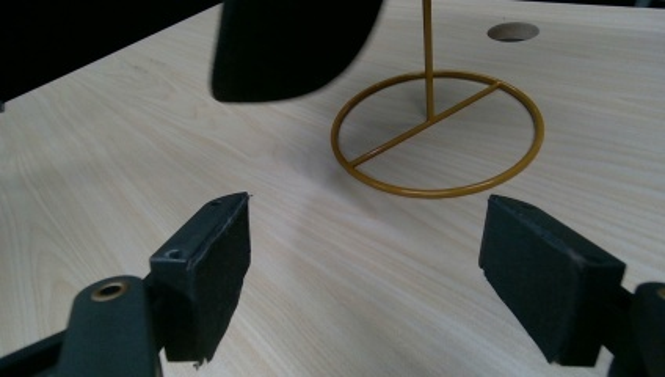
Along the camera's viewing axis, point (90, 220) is 27.2 centimeters out.
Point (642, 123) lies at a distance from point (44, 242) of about 44.7 centimeters.
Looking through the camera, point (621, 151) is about 21.8 centimeters away.
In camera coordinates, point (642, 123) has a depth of 23.1 centimeters.
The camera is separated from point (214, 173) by 28.4 centimeters.
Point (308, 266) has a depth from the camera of 20.4 centimeters.
